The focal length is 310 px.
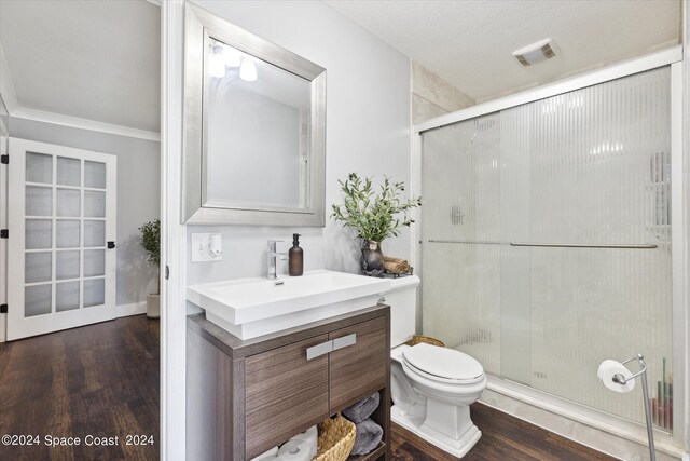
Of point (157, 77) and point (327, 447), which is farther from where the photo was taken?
point (157, 77)

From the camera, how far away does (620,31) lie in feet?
6.84

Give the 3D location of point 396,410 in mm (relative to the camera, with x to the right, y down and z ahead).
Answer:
(314, 1105, 1910)

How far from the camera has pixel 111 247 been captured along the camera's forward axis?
3.73 meters

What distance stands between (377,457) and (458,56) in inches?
106

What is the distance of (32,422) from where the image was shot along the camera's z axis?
5.89ft

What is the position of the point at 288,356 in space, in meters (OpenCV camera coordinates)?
(-0.19, 0.43, 1.05)

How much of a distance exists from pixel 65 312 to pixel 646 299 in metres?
4.96

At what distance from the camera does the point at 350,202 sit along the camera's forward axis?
6.21ft

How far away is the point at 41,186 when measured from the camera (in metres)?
3.26

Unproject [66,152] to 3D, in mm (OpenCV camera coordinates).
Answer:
(-3054, -850, 3410)

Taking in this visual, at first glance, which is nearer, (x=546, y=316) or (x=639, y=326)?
(x=639, y=326)

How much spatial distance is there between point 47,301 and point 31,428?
214 cm

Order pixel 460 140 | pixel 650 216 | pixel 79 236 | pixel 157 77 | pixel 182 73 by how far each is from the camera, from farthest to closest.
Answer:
1. pixel 79 236
2. pixel 157 77
3. pixel 460 140
4. pixel 650 216
5. pixel 182 73

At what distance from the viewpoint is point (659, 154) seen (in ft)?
4.90

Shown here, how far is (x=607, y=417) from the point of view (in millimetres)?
1633

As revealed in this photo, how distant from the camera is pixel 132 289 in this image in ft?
13.1

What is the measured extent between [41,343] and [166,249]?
9.89 feet

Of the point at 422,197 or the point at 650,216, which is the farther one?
the point at 422,197

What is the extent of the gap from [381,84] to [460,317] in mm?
1739

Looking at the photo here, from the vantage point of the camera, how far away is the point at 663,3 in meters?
1.83

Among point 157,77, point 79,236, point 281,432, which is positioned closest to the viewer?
point 281,432

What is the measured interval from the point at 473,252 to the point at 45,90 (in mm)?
4013
